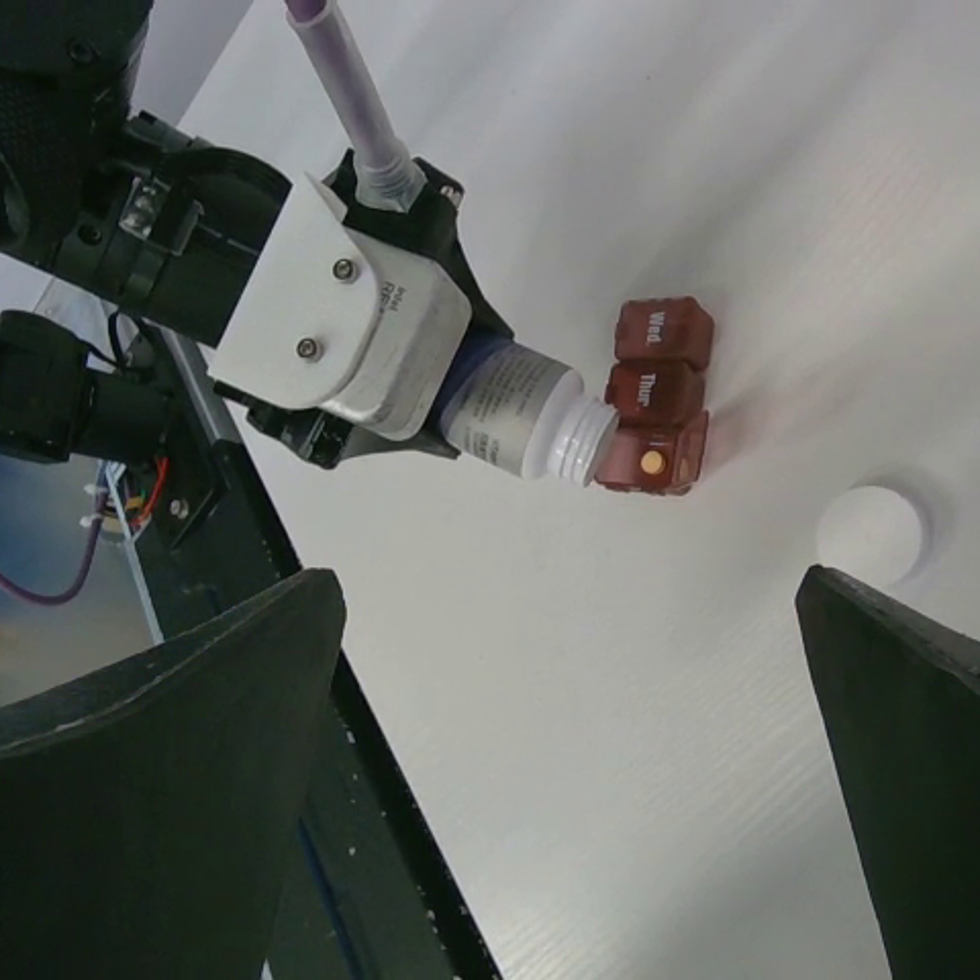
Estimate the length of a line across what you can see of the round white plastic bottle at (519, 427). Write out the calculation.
Actual size ≈ 4.7 cm
Edges: (501, 469), (550, 359)
Size in the image = sqrt((550 - 501)^2 + (469 - 359)^2) = 120 px
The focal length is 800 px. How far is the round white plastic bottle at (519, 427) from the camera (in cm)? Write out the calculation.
Depth = focal length * actual size / size in the image = 800 * 4.7 / 120 = 31.3 cm
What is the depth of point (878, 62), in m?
0.340
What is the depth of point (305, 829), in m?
0.444
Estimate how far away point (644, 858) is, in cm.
33.2
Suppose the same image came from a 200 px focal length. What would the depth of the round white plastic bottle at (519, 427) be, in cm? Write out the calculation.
Depth = focal length * actual size / size in the image = 200 * 4.7 / 120 = 7.8 cm
